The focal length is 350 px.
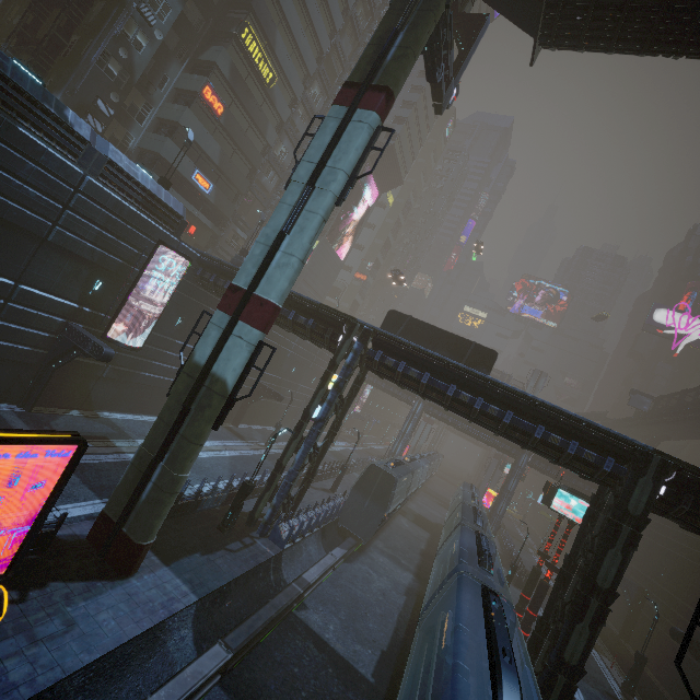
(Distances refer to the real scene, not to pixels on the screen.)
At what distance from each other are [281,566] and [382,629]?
5946mm

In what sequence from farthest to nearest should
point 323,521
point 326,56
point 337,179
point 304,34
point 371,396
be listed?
point 371,396, point 326,56, point 304,34, point 323,521, point 337,179

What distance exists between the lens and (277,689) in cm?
1160

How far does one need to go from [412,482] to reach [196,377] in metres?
31.9

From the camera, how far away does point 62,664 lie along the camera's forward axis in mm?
8250

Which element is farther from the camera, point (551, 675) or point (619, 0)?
point (619, 0)

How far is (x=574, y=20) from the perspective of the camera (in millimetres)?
15656

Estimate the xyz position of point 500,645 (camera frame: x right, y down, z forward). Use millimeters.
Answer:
(3565, 7013, 8297)

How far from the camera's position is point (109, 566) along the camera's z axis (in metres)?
11.4

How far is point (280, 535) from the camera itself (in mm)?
17812

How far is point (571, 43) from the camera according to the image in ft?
54.4

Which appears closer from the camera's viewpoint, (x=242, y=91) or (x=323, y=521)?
(x=323, y=521)

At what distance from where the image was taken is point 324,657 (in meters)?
13.9

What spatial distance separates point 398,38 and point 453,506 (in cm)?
3695

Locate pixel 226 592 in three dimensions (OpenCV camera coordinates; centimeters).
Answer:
(-474, 933, 1348)

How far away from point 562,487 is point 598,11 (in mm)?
25486

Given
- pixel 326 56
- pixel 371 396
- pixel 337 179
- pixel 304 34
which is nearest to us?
pixel 337 179

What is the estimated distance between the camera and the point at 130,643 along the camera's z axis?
31.7 ft

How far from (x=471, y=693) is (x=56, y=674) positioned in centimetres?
1033

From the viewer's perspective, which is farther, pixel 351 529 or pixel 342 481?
pixel 342 481

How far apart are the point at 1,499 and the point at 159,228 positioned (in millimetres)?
15031

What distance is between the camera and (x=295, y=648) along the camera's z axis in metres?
13.6

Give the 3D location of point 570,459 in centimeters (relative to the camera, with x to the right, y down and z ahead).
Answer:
(928, 463, 1474)
